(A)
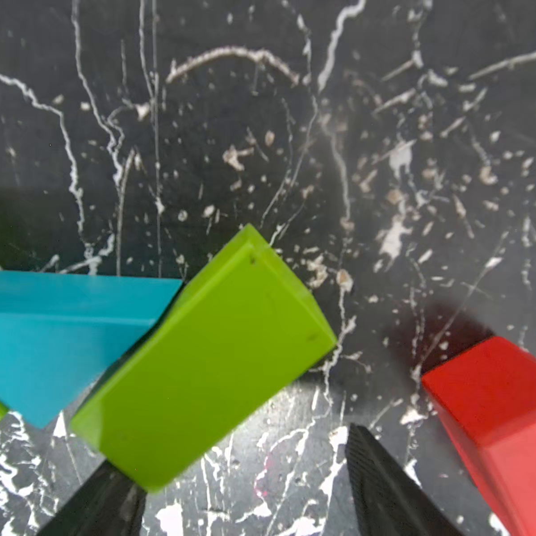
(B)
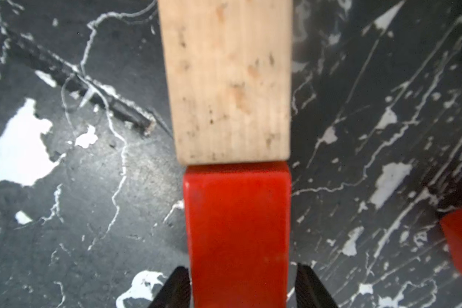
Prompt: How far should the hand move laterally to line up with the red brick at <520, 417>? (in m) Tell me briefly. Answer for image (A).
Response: About 0.068 metres right.

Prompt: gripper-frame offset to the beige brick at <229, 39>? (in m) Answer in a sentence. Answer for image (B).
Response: The beige brick at <229, 39> is 0.005 metres left, 0.081 metres up and 0.002 metres forward.

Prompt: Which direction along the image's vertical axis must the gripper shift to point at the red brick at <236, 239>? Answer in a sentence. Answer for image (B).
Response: The answer is up.

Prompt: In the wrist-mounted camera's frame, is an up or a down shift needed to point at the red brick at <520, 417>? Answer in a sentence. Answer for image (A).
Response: Camera frame says up.

